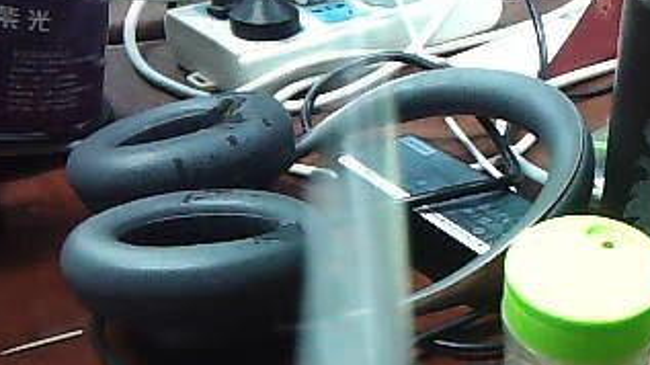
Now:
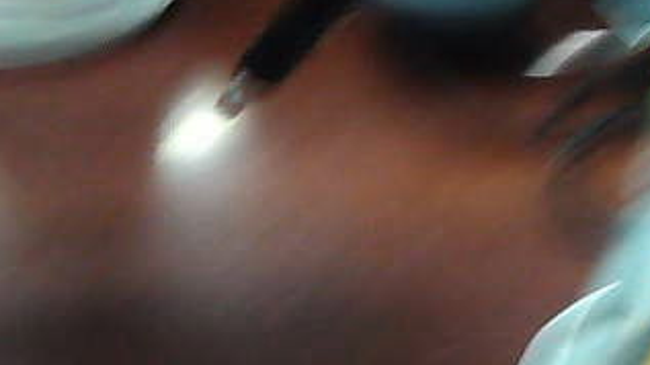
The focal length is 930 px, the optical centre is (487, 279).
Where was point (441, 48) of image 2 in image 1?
[207, 333]
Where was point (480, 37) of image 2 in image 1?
[257, 309]
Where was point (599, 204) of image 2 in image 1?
out of view
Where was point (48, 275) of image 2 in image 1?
out of view
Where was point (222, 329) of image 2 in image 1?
out of view
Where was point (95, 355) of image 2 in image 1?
out of view
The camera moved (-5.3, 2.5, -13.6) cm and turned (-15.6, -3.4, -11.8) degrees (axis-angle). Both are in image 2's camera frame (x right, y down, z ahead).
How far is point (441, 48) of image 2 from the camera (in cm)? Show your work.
Match in image 1: (207, 333)
Lens distortion: small
Without the rotation = (207, 333) rotated by (15.6, 3.4, 11.8) degrees = (280, 25)
Parallax in x = 280 - 441 = -161 px
Pixels from centre = 280 - 487 = -207 px
Depth = (focal length * move right - pixels from centre * move ahead) / parallax = (930 * (-5.3) - (-207) * (-13.6)) / (-161) = (-4929 - 2815.2) / (-161) = -7744.2 / (-161) = 48.1 cm
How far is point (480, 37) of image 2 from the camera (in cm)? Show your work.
Match in image 1: (257, 309)
Lens distortion: small
Without the rotation = (257, 309) rotated by (15.6, 3.4, 11.8) degrees = (333, 11)
Parallax in x = 333 - 480 = -147 px
Pixels from centre = 333 - 487 = -154 px
Depth = (focal length * move right - pixels from centre * move ahead) / parallax = (930 * (-5.3) - (-154) * (-13.6)) / (-147) = (-4929 - 2094.4) / (-147) = -7023.4 / (-147) = 47.8 cm
